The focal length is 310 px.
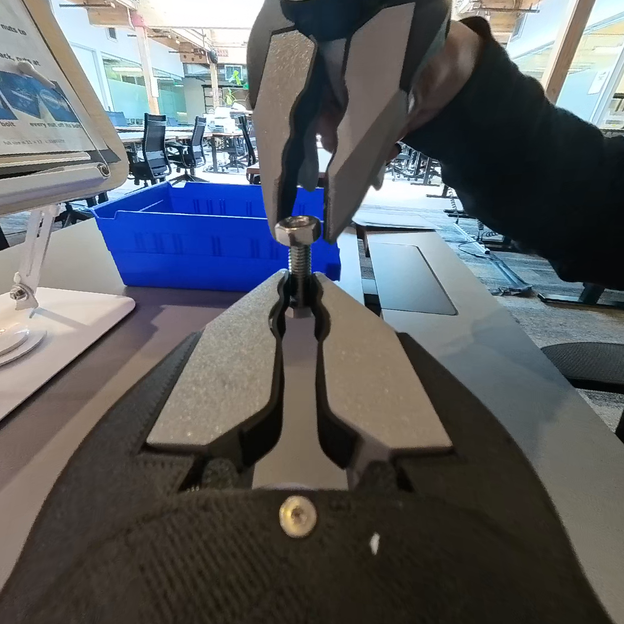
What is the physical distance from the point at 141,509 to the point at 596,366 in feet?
1.73

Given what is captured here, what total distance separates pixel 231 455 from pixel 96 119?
38.2cm

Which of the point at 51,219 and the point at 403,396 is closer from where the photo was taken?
the point at 403,396

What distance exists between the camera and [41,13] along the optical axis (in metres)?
0.27

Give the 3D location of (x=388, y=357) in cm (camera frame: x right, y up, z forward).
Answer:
(2.1, -1.3, 8.7)

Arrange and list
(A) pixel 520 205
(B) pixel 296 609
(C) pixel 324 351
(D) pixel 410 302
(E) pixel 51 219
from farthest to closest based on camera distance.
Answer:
(D) pixel 410 302, (E) pixel 51 219, (A) pixel 520 205, (C) pixel 324 351, (B) pixel 296 609

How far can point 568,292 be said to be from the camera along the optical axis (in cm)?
221.2

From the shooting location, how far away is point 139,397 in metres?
0.07

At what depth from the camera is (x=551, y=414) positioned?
0.26m

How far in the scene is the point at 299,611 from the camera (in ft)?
0.14

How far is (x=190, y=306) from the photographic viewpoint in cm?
36.5

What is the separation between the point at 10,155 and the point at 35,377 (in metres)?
0.17

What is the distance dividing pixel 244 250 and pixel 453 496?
0.34 meters

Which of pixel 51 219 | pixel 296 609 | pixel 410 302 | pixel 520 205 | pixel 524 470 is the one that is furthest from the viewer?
pixel 410 302

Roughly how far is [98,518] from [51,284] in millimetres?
462

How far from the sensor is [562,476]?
212 mm

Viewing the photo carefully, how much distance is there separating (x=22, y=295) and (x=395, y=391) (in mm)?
418

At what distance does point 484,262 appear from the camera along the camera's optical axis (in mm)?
2640

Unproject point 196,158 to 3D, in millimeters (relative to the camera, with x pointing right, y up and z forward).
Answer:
(-1666, 2215, 4287)

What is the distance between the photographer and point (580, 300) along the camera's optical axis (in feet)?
6.72

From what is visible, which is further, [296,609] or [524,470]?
[524,470]

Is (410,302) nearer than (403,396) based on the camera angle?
No

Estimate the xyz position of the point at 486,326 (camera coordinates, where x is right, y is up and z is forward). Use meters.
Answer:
(0.202, -0.016, 0.365)
